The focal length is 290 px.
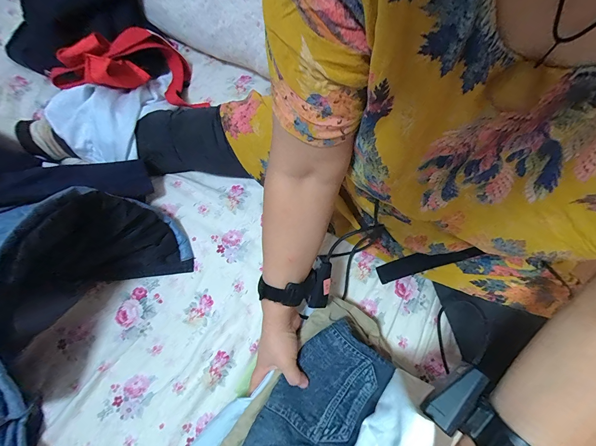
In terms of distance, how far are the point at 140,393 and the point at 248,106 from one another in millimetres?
502

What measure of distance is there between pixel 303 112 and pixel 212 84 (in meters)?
0.477

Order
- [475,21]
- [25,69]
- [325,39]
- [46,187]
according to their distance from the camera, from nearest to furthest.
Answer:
[475,21] → [325,39] → [46,187] → [25,69]

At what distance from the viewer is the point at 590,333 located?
0.237 m

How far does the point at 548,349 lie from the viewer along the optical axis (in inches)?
10.14

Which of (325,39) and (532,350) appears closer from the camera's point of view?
(325,39)

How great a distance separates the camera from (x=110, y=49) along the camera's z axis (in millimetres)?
528

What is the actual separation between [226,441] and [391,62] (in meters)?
0.470

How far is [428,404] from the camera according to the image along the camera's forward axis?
0.288m

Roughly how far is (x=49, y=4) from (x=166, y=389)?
76.7 centimetres

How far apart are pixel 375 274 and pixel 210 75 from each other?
54.3cm

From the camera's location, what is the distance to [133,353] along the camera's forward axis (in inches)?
18.80

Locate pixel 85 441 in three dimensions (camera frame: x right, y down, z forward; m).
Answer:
(-0.332, 0.343, 0.446)

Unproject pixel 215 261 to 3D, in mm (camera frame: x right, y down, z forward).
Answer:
(-152, 71, 529)

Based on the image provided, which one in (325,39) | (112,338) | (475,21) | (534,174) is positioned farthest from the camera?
(112,338)

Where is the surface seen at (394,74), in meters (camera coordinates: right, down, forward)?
(0.066, -0.101, 0.195)

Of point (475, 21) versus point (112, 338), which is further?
point (112, 338)

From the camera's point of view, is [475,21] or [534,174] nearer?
[475,21]

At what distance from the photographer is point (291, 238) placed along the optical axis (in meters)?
0.330

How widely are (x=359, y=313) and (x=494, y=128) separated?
13.09 inches

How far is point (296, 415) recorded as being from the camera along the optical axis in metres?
0.381

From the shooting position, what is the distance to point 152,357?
47.6cm

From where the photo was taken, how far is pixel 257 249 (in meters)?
0.524
